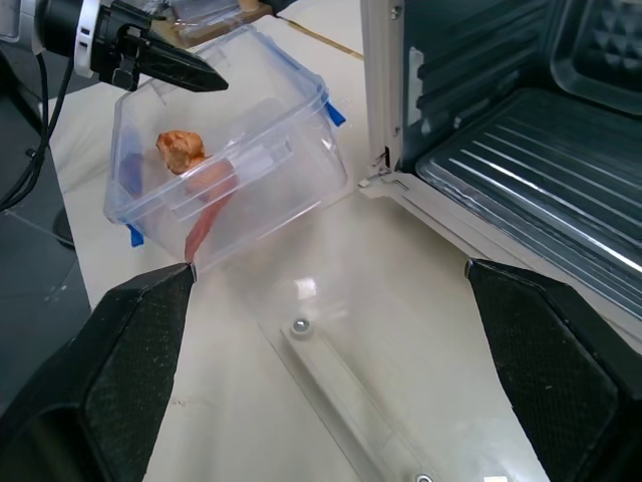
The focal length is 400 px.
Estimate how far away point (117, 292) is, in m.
0.074
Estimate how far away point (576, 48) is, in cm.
31.5
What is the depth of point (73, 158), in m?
0.460
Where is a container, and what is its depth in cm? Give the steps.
Position in the image: (266, 128)
Opposite edges: (109, 218), (324, 87)
Span in the image = √((324 - 109)² + (218 - 87)²) = 252 px
True span ≈ 15.8 cm
Distance = focal length × true span / span in the image = 400 × 15.8 / 252 = 25.1 cm
